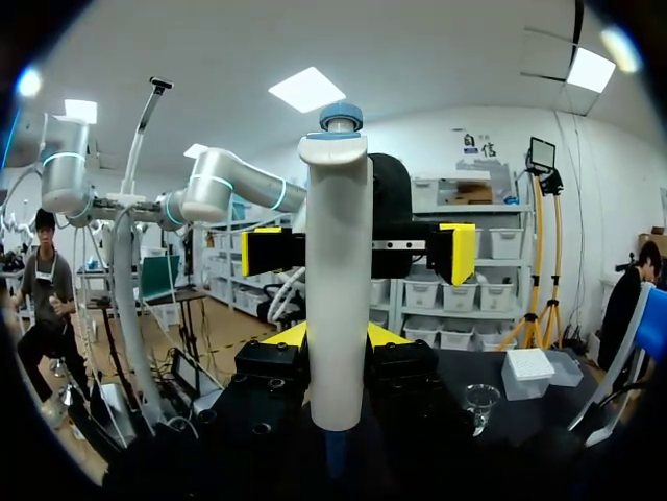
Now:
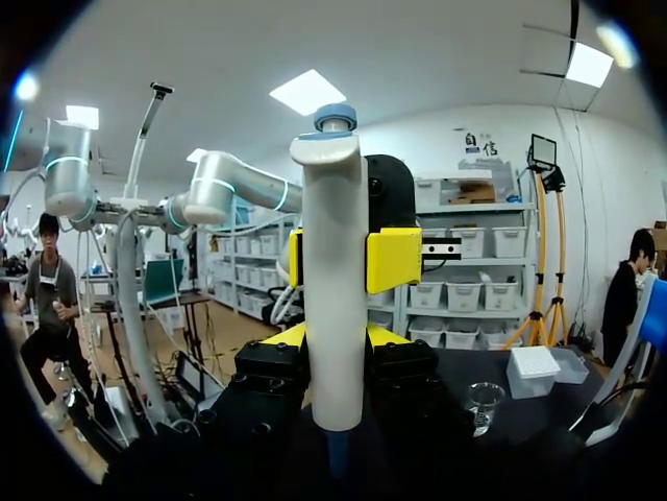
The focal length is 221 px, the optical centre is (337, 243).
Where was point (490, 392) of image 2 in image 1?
[485, 394]
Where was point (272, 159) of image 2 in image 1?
[270, 156]
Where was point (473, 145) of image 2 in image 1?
[472, 146]
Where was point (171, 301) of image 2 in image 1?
[167, 297]
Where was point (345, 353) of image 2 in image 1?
moved
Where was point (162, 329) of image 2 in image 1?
[157, 325]
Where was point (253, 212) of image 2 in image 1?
[250, 209]
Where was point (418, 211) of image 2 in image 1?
[415, 210]
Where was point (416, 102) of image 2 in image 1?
[415, 102]
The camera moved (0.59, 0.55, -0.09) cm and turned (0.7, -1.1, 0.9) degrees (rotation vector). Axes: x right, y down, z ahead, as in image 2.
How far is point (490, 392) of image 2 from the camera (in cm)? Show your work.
Match in image 1: (485, 394)
Lens distortion: too large to triangulate
Estimated depth ≈ 22.6 cm
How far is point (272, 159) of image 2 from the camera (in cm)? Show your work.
Match in image 1: (270, 156)
Lens distortion: too large to triangulate
Estimated depth ≈ 346.1 cm
